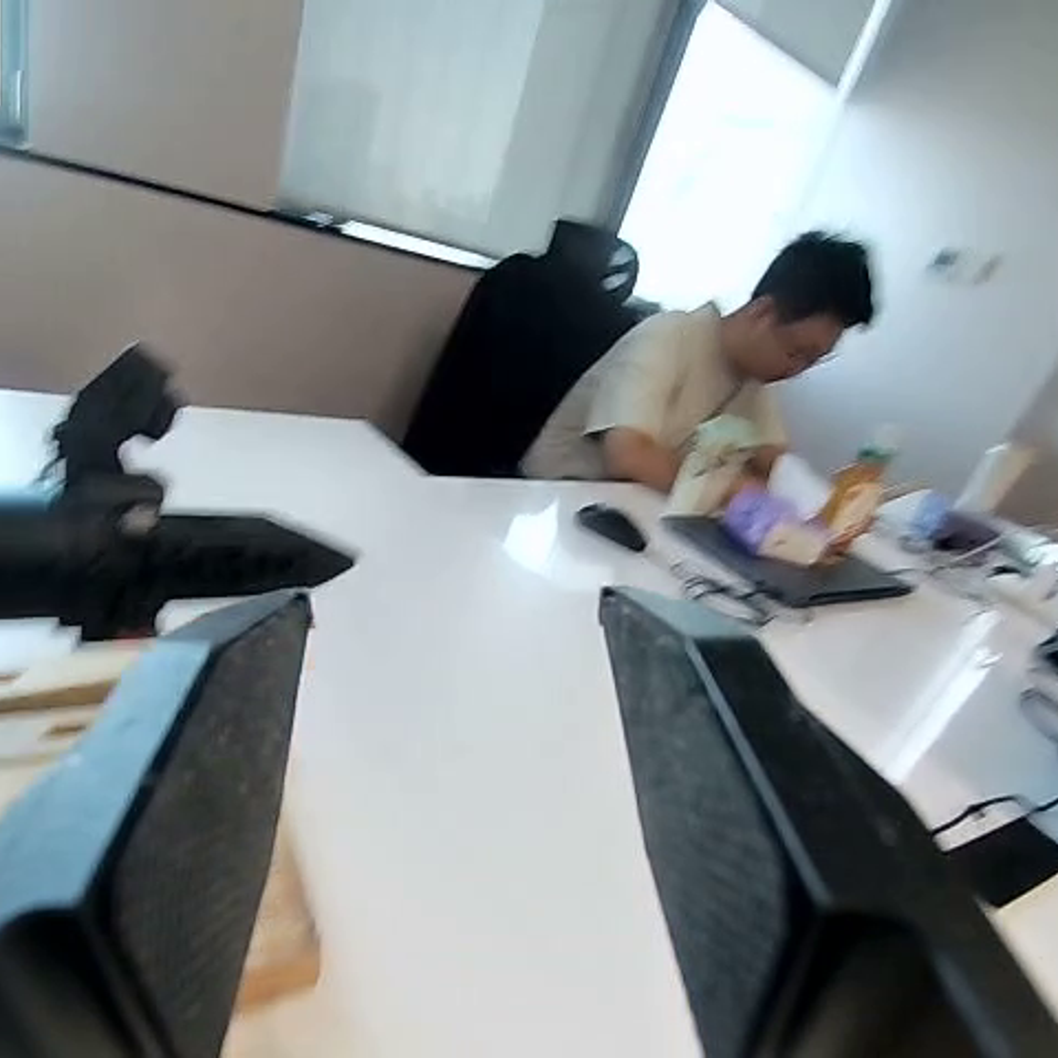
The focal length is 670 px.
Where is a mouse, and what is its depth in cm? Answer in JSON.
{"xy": [602, 519], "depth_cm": 80.6}
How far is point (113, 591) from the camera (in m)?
0.24
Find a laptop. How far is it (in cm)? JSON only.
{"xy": [768, 583], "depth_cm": 78.2}
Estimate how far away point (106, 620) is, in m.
0.25
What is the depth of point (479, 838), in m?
0.38
